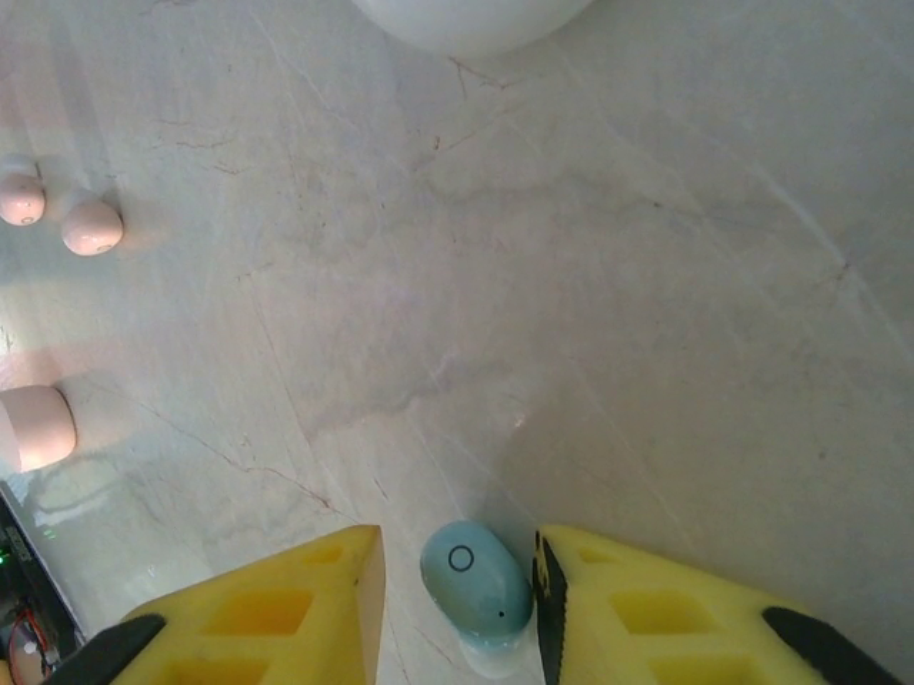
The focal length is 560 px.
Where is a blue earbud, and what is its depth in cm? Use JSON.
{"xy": [474, 582], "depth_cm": 9.0}
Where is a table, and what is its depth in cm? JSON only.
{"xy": [571, 286], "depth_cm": 7.9}
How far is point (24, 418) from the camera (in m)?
0.257
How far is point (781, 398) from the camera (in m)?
0.065
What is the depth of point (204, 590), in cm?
6.9
